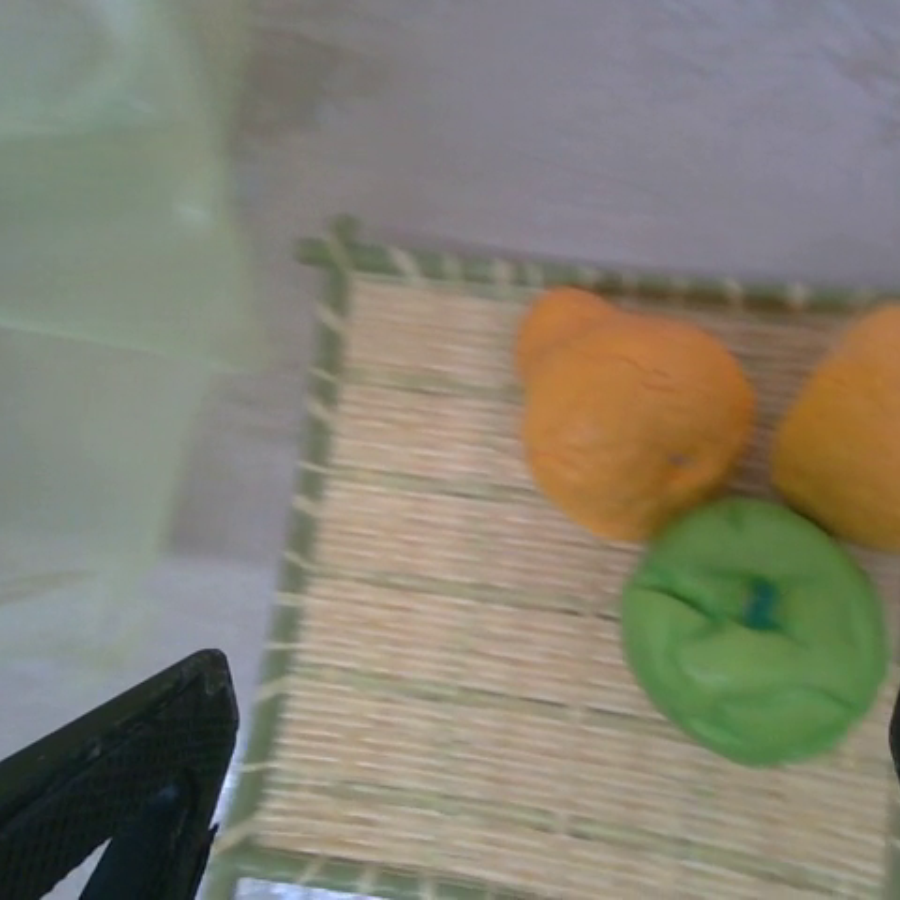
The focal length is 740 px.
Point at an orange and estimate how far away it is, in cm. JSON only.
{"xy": [640, 402], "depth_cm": 18.8}
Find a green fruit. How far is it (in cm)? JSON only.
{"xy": [752, 619], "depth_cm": 17.6}
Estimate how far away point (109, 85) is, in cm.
30.6
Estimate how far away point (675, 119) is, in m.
0.270
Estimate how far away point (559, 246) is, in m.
0.269
